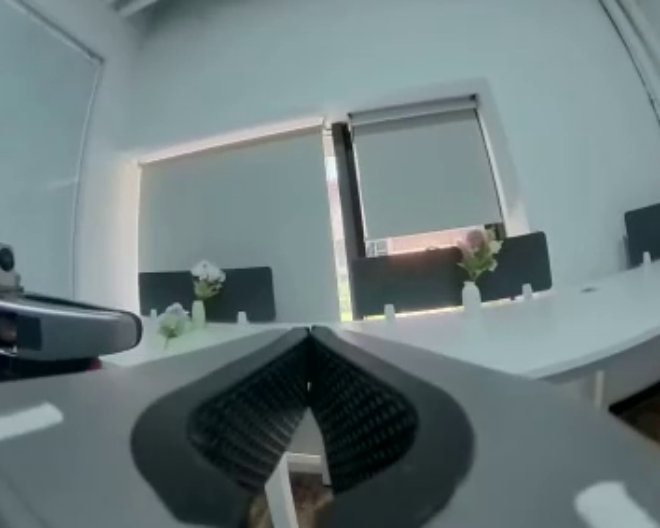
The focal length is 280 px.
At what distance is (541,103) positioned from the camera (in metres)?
1.001

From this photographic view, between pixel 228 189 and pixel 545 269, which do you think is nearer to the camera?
pixel 545 269

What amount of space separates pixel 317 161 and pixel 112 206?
50.19 inches

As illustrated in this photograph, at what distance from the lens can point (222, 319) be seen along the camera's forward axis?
49.85 inches

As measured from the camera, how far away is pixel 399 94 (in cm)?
115.9

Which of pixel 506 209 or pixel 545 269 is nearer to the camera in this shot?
pixel 545 269

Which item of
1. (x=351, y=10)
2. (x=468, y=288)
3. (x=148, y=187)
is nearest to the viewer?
(x=468, y=288)

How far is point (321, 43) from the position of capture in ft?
3.853

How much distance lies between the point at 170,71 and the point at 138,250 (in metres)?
1.174

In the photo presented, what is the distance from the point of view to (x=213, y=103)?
1308 millimetres

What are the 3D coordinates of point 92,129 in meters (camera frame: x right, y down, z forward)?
(-1.409, -0.702, 1.213)

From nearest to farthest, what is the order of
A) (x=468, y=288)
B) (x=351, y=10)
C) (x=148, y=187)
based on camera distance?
(x=468, y=288) → (x=351, y=10) → (x=148, y=187)

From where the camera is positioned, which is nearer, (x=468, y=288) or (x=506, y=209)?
(x=468, y=288)

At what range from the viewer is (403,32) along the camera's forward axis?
3.584 feet

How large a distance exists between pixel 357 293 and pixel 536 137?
1.062 m

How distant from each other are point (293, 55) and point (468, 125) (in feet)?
3.321

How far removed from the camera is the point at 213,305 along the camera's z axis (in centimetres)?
126.8

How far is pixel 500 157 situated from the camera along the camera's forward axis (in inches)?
44.99

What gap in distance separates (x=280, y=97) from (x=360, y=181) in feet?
1.964

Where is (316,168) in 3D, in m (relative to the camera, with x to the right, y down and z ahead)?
(-0.070, -0.472, 1.347)

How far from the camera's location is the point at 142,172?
1556mm

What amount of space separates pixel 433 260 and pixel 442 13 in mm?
1285

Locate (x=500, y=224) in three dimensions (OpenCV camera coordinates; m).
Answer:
(0.852, -0.161, 1.285)
